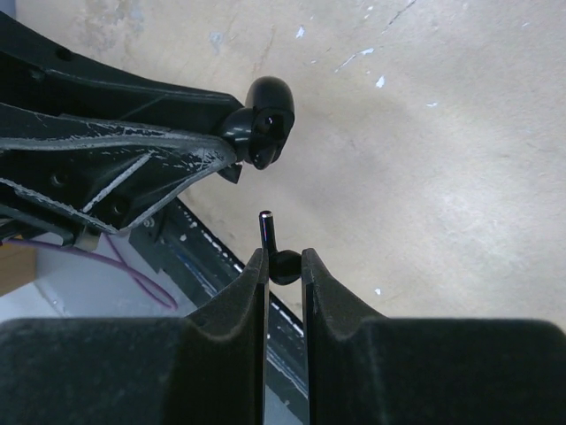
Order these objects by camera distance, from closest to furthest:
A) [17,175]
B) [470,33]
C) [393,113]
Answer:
[17,175] < [470,33] < [393,113]

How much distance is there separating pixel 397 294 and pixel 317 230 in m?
0.085

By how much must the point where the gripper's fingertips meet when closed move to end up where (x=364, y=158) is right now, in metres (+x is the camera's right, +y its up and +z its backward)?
(0.057, 0.059, -0.107)

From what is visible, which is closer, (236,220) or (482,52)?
(482,52)

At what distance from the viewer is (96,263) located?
1.930ft

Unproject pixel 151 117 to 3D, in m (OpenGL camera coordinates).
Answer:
(-0.060, 0.044, -0.151)

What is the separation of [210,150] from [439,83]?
0.150 metres

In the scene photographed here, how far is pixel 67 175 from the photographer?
15.6 centimetres

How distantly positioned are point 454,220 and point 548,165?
0.206ft

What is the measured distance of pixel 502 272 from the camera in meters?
0.230

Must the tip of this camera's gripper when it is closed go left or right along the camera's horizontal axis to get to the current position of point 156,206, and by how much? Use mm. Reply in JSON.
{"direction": "left", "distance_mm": 66}

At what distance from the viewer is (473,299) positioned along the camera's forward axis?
0.813 feet

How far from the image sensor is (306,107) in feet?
0.883

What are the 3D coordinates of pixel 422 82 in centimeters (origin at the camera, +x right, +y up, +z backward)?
(8.4, 8.5, -21.7)

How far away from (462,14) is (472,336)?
0.219 metres

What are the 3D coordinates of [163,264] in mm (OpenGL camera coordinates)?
(-166, -62, -457)

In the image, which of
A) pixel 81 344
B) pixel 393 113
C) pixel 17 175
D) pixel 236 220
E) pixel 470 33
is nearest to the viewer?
pixel 81 344

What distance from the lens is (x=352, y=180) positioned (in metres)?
0.269

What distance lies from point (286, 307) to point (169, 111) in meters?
0.258

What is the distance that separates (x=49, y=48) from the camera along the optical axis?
5.81 inches

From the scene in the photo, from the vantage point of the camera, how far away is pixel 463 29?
196 mm

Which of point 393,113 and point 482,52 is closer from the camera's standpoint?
point 482,52

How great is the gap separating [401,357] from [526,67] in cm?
21.6

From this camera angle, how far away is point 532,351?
3.2 centimetres

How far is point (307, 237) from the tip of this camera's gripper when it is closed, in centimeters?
16.6

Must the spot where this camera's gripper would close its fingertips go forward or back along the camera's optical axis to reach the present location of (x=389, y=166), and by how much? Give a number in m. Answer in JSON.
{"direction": "forward", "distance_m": 0.099}

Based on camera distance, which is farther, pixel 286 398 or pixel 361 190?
pixel 286 398
